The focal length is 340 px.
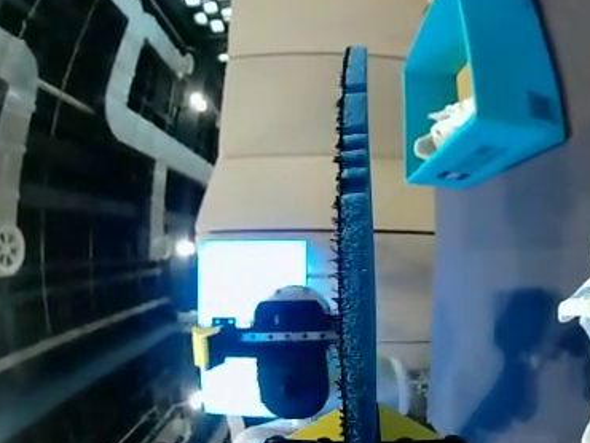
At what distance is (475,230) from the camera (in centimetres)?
62.4

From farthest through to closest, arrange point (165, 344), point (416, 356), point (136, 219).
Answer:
point (165, 344), point (136, 219), point (416, 356)

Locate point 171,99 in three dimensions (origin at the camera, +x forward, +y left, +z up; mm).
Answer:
(6755, 2790, 2730)

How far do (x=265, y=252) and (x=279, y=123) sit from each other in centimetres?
99.6

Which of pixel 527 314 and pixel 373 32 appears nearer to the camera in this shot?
pixel 527 314

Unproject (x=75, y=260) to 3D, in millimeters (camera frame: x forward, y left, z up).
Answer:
(4955, 3877, -458)

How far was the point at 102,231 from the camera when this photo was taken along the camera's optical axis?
5.51 meters

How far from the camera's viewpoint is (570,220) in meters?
0.32

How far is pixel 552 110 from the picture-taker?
1.080 feet

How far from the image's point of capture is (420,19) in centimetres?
210.8

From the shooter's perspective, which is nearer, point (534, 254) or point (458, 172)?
point (534, 254)

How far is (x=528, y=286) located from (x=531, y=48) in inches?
14.28

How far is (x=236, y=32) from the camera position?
90.78 inches

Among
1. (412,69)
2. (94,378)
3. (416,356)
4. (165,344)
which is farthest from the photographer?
(165,344)

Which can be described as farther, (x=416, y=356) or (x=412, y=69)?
(x=416, y=356)

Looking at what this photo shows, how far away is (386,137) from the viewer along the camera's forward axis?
89.67 inches

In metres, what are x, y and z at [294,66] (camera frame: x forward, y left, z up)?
(2.340, 0.055, 1.167)

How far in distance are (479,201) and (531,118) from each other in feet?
1.00

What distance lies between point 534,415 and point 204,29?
25.229 feet

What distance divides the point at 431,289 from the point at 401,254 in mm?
329

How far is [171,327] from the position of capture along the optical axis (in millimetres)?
7012

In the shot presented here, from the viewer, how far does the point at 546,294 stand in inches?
14.28

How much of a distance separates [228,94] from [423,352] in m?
2.37
